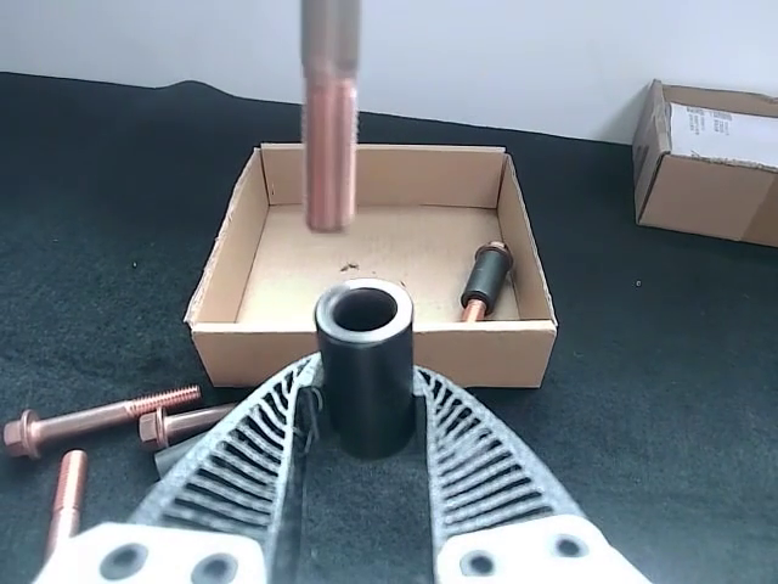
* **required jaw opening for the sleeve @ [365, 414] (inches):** 0.7
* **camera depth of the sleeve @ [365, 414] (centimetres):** 11.5
